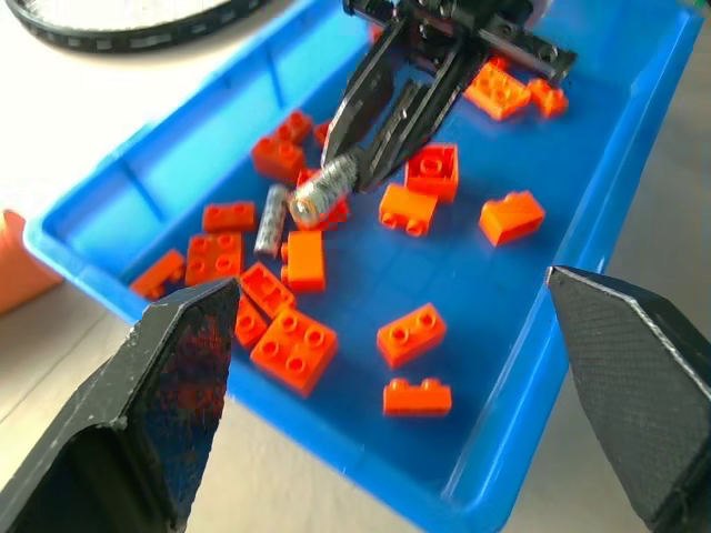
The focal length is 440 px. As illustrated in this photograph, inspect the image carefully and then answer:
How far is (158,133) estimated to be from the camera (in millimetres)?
228

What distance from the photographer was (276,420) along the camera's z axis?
0.147 metres

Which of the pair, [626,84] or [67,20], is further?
[67,20]

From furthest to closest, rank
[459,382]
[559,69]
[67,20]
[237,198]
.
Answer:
[67,20] > [237,198] > [459,382] > [559,69]

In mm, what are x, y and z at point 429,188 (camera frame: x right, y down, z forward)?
(42, -46, 252)

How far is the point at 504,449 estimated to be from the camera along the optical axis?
14.3cm

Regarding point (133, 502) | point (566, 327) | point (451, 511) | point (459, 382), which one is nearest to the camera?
point (133, 502)

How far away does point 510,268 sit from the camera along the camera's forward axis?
0.781 ft

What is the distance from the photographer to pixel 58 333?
23.0 cm

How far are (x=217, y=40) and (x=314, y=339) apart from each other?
11.83 inches

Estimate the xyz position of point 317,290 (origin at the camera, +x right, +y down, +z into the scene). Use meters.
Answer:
(-0.020, 0.012, 0.233)

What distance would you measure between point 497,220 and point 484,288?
3.8 cm

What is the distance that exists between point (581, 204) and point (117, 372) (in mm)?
263

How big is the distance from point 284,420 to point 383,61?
153 mm

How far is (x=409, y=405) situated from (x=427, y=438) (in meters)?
0.017

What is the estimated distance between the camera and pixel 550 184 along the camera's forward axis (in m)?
0.268

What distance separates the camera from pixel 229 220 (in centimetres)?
25.2

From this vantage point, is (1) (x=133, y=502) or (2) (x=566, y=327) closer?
(1) (x=133, y=502)

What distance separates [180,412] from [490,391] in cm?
16.5

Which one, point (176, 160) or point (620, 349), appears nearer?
point (620, 349)

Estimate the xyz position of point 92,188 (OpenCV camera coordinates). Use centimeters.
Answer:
(-12.6, -3.8, 20.9)

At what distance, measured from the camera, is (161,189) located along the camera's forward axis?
0.243m

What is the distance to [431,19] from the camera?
0.602ft
